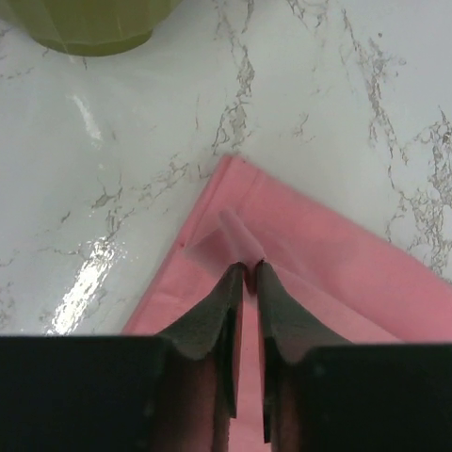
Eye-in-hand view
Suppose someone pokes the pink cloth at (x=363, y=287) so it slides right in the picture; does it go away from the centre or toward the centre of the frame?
away from the centre
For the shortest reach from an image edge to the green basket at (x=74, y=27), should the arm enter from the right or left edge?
left
